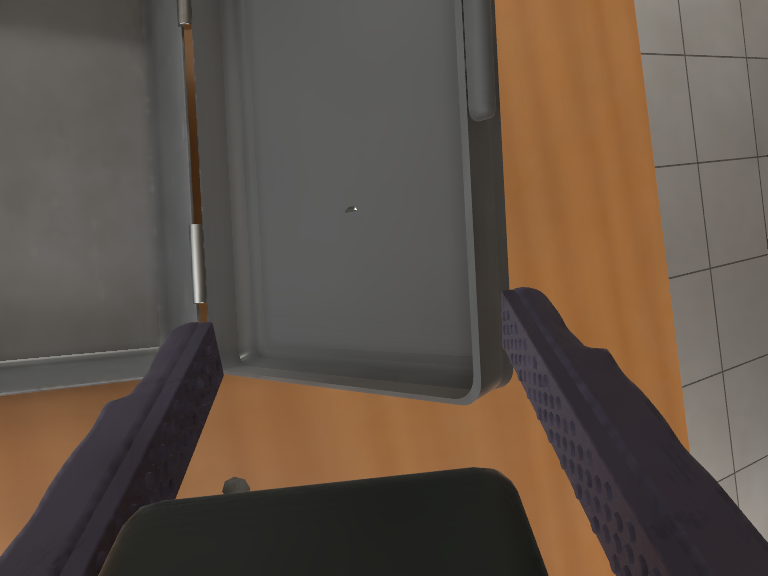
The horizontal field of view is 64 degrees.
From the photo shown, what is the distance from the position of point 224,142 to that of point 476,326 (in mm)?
190

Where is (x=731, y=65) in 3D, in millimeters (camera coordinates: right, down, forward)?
(1028, -658, 1829)

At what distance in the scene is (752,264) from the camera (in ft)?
6.10

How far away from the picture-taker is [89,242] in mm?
333

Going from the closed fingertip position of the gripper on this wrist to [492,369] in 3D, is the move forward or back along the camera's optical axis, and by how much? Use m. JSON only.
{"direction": "forward", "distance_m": 0.030}

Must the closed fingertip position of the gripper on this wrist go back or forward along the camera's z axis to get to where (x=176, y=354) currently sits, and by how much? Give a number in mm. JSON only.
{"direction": "back", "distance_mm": 22}

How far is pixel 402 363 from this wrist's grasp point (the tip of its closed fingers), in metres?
0.08

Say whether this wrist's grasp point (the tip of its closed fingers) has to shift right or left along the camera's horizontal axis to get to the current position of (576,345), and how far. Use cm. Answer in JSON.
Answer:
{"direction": "right", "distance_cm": 4.7}

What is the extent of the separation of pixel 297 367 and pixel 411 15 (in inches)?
6.29

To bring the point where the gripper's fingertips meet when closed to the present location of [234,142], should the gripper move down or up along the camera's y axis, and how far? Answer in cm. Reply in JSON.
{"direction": "up", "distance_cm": 8.8}

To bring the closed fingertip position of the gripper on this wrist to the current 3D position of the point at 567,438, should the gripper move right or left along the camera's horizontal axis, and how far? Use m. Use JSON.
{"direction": "right", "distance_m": 0.041}

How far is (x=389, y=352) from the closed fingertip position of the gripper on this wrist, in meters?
0.09

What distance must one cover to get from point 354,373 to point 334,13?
15.7 centimetres

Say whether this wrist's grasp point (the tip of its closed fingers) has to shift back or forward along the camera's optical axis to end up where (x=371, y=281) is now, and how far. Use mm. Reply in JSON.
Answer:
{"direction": "forward", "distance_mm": 93}

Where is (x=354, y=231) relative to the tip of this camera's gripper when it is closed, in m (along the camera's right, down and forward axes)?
(-0.006, -0.037, 0.100)

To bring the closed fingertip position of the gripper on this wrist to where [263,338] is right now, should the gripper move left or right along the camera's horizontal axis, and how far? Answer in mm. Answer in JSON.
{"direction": "left", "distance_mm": 56}

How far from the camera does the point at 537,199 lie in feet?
1.64

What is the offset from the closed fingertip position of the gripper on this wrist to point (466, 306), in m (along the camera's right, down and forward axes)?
(0.037, -0.006, 0.058)

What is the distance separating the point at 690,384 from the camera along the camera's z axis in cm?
170.3

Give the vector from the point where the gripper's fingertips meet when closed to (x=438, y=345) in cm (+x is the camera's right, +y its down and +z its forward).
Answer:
(2.7, 1.0, 6.8)
